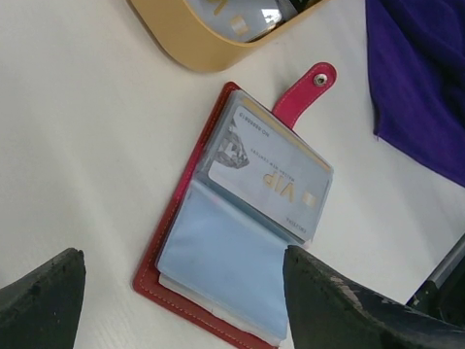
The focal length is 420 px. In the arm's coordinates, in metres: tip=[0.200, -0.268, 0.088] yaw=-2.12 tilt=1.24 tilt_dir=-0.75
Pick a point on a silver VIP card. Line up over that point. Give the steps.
Silver VIP card: at (262, 164)
Where the gripper would land: (104, 282)
Offset right in the image ≈ 0.093 m
Offset up in the image ≈ 0.077 m
Image right, in the arm's axes = (cos(yaw), sin(yaw)) = (cos(-2.12), sin(-2.12)) = (-0.522, -0.853)
Image up, in the arm's axes = (-sin(yaw), cos(yaw)) = (0.853, -0.522)
Move = offset right × image right + offset up × image up = 0.093 × (-0.522, -0.853) + 0.077 × (0.853, -0.522) = (0.017, -0.120) m
Target = tip + move = (0.200, -0.268) + (0.017, -0.120) = (0.217, -0.388) m
Distance to move = √(0.017² + (-0.120)²) = 0.121 m
Lined up to begin with (within 0.02 m)? 0.121 ≥ 0.02, so no
